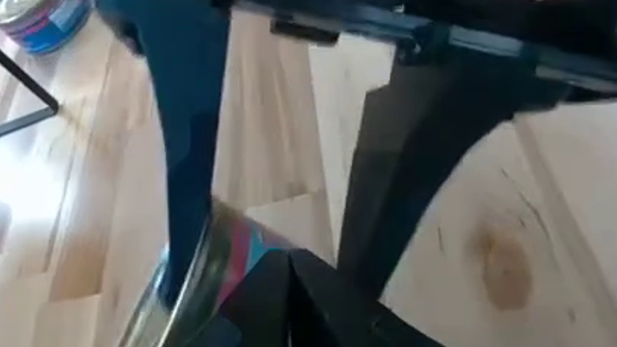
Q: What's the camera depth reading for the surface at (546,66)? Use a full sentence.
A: Looking through the camera, the surface at (546,66) is about 119 mm away.
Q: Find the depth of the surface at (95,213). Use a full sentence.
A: The distance from the camera to the surface at (95,213) comes out to 291 mm.
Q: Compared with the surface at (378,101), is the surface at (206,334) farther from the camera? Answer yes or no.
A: no
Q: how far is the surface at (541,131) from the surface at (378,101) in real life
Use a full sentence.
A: Measured in 3D, the distance from the surface at (378,101) to the surface at (541,131) is 109 mm.
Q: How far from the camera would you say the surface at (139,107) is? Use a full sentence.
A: In camera coordinates, the surface at (139,107) has a depth of 335 mm.
